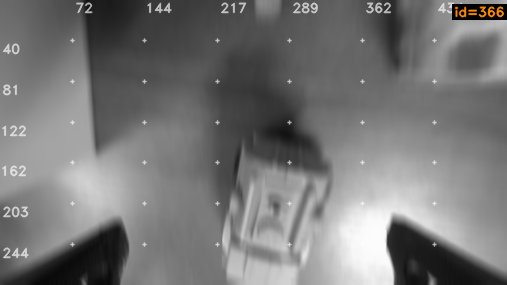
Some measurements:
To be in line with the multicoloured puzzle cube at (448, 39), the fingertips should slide 0.084 m right.
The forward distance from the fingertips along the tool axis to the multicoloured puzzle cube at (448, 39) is 0.045 m.
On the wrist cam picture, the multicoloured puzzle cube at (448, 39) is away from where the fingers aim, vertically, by 0.065 m up.
